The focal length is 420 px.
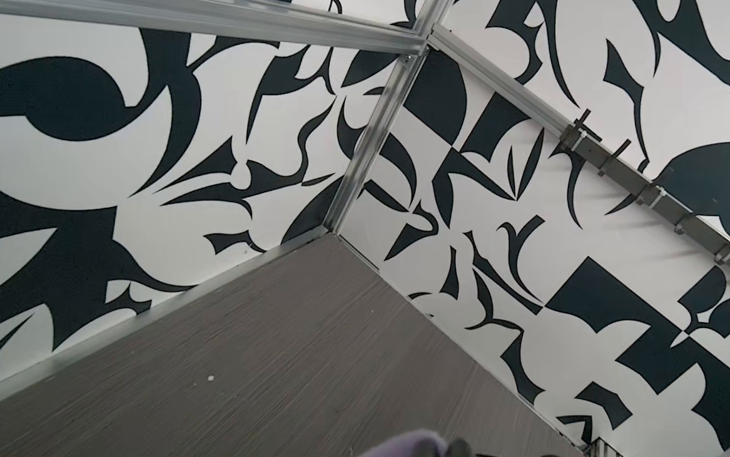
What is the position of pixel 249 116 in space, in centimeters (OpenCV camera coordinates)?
(-14.6, -13.9, 58.9)

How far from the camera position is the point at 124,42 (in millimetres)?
407

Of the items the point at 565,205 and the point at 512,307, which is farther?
the point at 512,307

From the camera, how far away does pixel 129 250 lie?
1.864 feet

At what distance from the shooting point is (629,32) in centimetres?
59.9

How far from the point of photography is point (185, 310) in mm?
661

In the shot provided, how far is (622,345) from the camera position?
2.400 feet

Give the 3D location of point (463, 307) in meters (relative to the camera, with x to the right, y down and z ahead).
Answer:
(0.219, 0.160, 0.892)

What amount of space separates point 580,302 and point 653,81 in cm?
38.8

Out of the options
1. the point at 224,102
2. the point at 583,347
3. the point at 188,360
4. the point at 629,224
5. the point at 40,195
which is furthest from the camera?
the point at 583,347

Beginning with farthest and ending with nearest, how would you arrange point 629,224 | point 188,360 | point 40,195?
point 629,224, point 188,360, point 40,195

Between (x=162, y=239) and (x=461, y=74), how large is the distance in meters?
0.544

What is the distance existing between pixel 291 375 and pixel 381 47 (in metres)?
0.488

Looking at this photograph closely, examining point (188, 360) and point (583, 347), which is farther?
point (583, 347)

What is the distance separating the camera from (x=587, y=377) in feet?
2.577

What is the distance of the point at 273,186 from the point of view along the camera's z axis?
0.735 meters

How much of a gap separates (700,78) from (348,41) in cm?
53.4

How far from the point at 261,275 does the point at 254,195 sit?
141mm

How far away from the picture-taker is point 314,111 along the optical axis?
69.4cm

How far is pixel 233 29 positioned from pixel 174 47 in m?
0.061

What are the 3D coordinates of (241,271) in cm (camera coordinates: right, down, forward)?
(-20.6, 6.9, 78.0)

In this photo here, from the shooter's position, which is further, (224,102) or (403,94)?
(403,94)

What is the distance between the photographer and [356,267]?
0.891 meters
